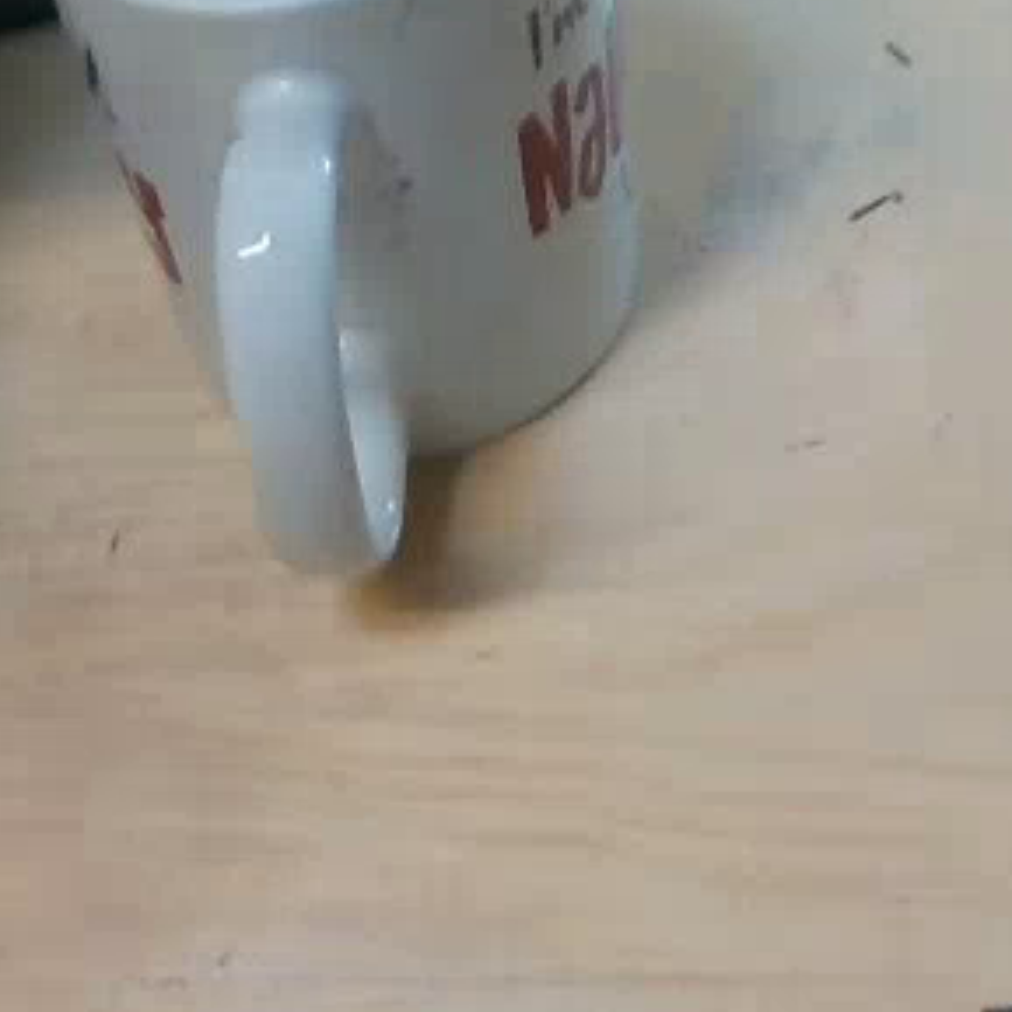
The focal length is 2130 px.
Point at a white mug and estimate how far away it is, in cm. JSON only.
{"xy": [351, 54], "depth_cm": 27.4}
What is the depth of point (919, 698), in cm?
30.4
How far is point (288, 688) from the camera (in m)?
0.326
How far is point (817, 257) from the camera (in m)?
0.350
